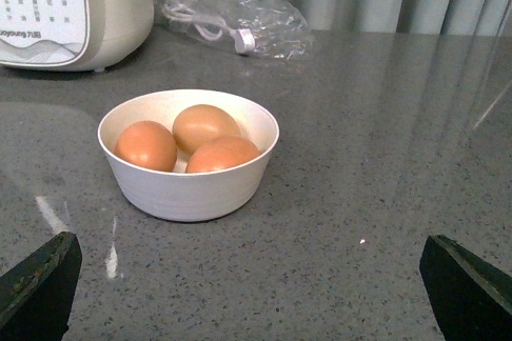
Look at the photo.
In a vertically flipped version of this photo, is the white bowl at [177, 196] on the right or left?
Left.
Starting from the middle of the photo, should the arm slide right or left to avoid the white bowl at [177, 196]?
Right.
